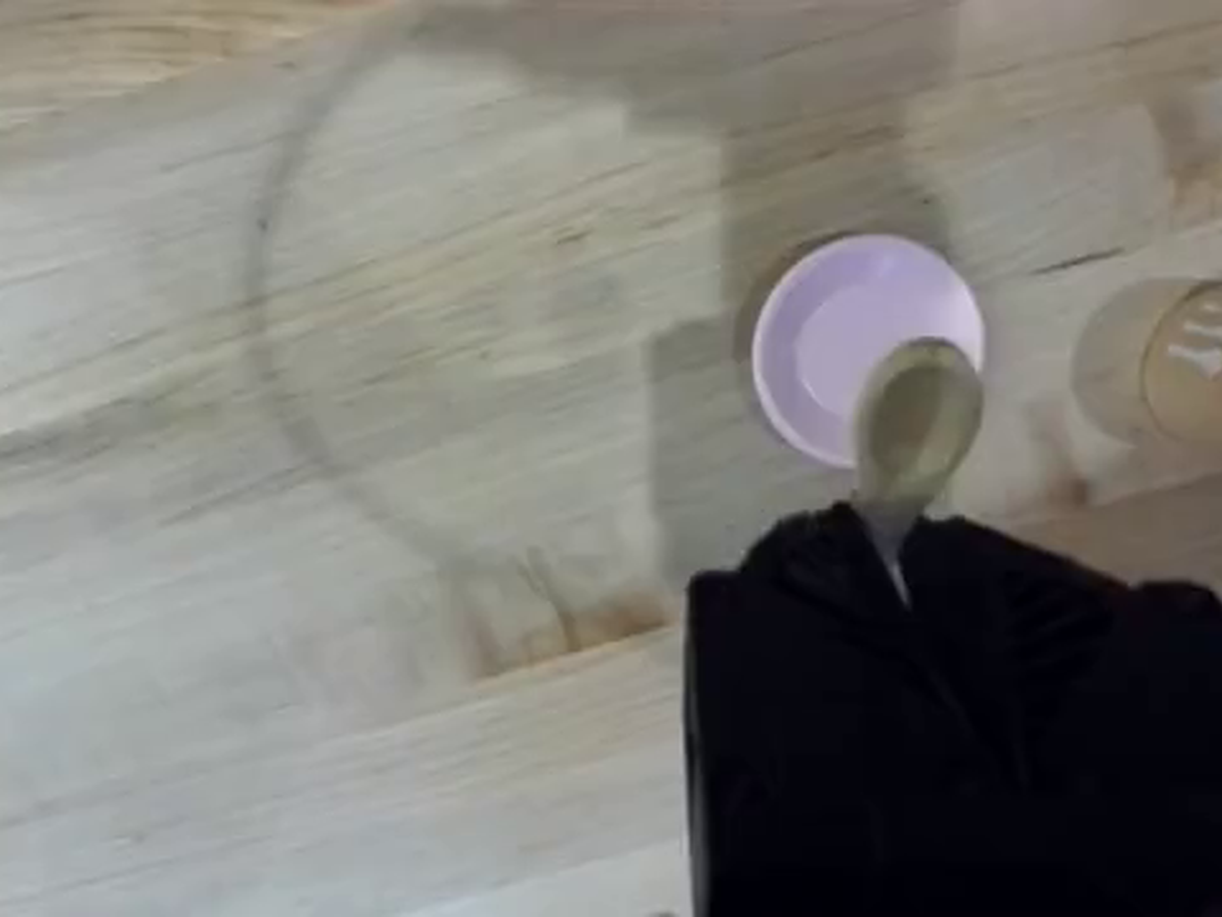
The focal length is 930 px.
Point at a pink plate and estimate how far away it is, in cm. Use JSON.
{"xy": [874, 294], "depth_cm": 31.6}
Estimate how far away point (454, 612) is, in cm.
34.6
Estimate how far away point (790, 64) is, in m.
0.302
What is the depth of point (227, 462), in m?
0.328
